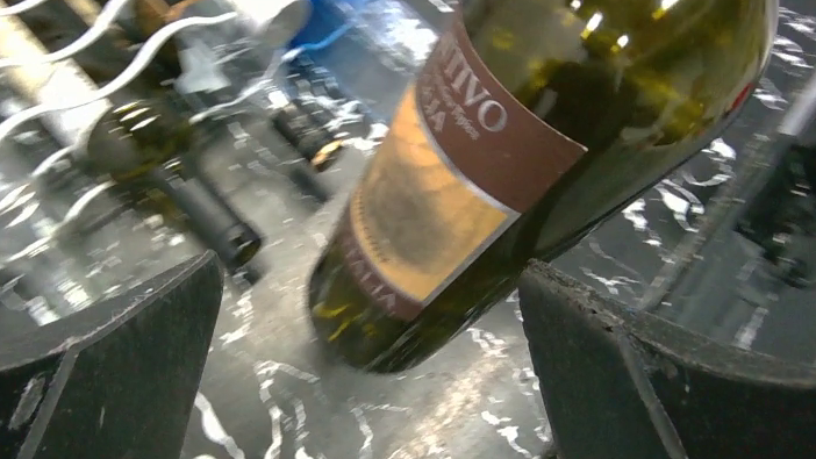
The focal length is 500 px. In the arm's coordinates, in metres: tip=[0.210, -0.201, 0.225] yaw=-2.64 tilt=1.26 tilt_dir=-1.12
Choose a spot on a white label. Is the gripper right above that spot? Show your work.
White label: at (49, 81)
Spot straight below the gripper: (349, 299)
Gap right in the image ≈ -0.178 m
Gap up in the image ≈ 0.145 m
Image right, in the arm's axes = (cos(yaw), sin(yaw)) = (cos(-2.64), sin(-2.64)) = (-0.877, -0.481)
Image up, in the arm's axes = (-sin(yaw), cos(yaw)) = (0.481, -0.877)
Move = gap right · image right + gap up · image up = -0.178 · (-0.877, -0.481) + 0.145 · (0.481, -0.877) = (0.226, -0.042) m
New position = tip + move = (0.210, -0.201) + (0.226, -0.042) = (0.436, -0.243) m
Distance to move = √(0.226² + (-0.042)²) = 0.230 m
Lined up (within 0.02 m)? 0.230 ≥ 0.02, so no
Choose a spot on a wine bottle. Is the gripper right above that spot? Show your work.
Wine bottle: at (591, 72)
Spot straight below the gripper: (349, 299)
Gap right in the image ≈ 0.039 m
Gap up in the image ≈ 0.027 m
Image right, in the arm's axes = (cos(yaw), sin(yaw)) = (cos(-2.64), sin(-2.64)) = (-0.877, -0.481)
Image up, in the arm's axes = (-sin(yaw), cos(yaw)) = (0.481, -0.877)
Move = gap right · image right + gap up · image up = 0.039 · (-0.877, -0.481) + 0.027 · (0.481, -0.877) = (-0.021, -0.042) m
New position = tip + move = (0.210, -0.201) + (-0.021, -0.042) = (0.189, -0.243) m
Distance to move = √((-0.021)² + (-0.042)²) = 0.047 m
Lined up (within 0.02 m)? 0.047 ≥ 0.02, so no
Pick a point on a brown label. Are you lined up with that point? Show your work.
Brown label: at (471, 159)
Spot straight below the gripper: (349, 299)
Gap right in the image ≈ 0.023 m
Gap up in the image ≈ 0.021 m
Image right, in the arm's axes = (cos(yaw), sin(yaw)) = (cos(-2.64), sin(-2.64)) = (-0.877, -0.481)
Image up, in the arm's axes = (-sin(yaw), cos(yaw)) = (0.481, -0.877)
Move = gap right · image right + gap up · image up = 0.023 · (-0.877, -0.481) + 0.021 · (0.481, -0.877) = (-0.010, -0.029) m
New position = tip + move = (0.210, -0.201) + (-0.010, -0.029) = (0.200, -0.230) m
Distance to move = √((-0.010)² + (-0.029)²) = 0.031 m
Lined up (within 0.02 m)? 0.031 ≥ 0.02, so no
